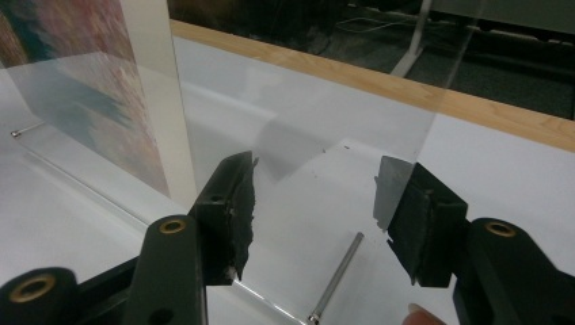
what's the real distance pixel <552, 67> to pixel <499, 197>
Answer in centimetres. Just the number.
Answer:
186.8
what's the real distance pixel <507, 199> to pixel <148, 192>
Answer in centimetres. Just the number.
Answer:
29.6
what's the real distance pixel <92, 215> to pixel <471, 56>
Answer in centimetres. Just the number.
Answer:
195.7
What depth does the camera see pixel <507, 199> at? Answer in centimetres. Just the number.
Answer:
23.5
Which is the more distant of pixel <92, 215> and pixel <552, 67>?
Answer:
pixel <552, 67>
